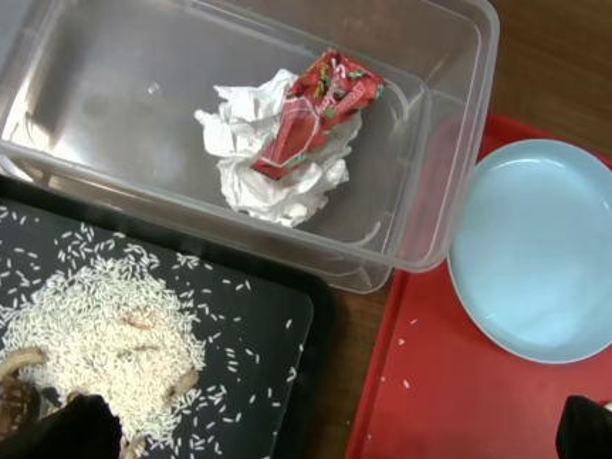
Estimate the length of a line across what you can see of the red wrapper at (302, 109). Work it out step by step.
Physical size ~ 4.0 cm
Edge pixels: (288, 95), (327, 134)
Size in the image = sqrt((327 - 288)**2 + (134 - 95)**2) = 55 px
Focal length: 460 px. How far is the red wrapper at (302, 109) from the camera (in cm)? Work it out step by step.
Depth = focal length * physical size / size in the image = 460 * 4.0 / 55 = 33.5 cm
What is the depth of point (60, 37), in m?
0.337
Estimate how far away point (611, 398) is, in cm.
39.1
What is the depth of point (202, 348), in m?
0.329
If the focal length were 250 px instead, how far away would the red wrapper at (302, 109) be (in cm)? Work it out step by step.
Depth = focal length * physical size / size in the image = 250 * 4.0 / 55 = 18.2 cm
